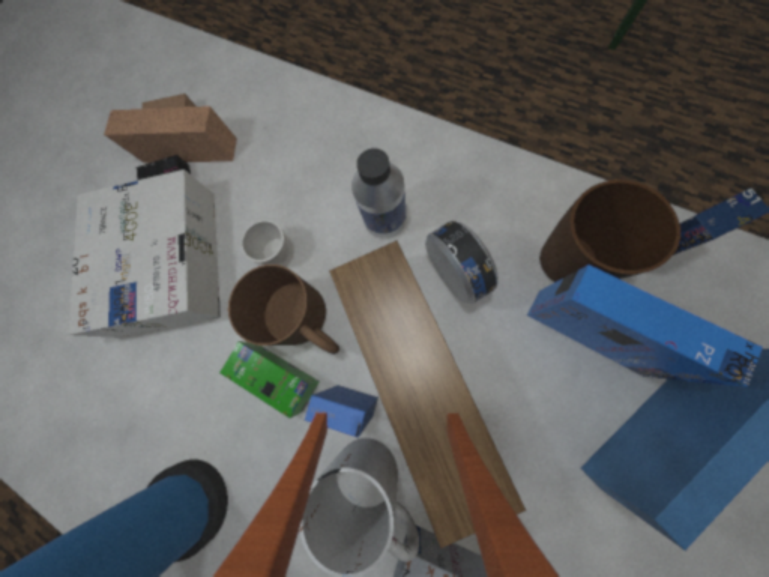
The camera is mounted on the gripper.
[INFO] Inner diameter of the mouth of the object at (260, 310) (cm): 7.7 cm
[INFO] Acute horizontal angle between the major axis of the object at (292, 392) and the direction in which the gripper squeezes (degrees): 28°
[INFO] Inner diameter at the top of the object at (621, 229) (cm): 7.9 cm
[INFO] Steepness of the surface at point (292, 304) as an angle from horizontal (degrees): 0°
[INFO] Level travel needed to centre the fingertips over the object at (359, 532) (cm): 9.6 cm
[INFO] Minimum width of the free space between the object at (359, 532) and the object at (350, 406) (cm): 2.0 cm
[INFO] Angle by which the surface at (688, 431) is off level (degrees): 90°
